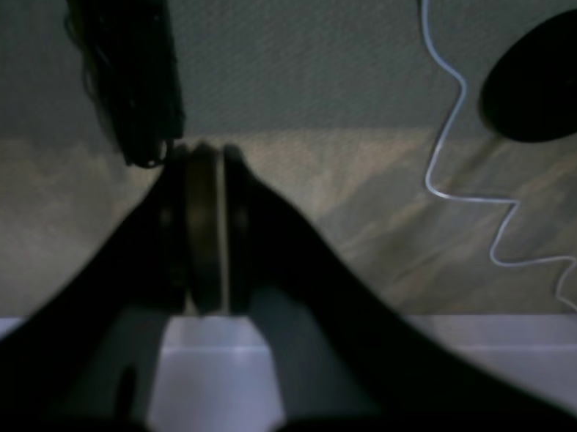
Tell me the distance from the viewpoint to the spot at [327, 148]. Reply in plain English.
Answer: Depth: 0.590 meters.
What's the z-distance of the spot at [392, 18] from the camera? Reply in plain English.
Answer: It's roughly 0.478 meters from the lens.
Camera distance of the spot at [317, 112]? Reply in plain English.
Answer: That's 0.547 meters.
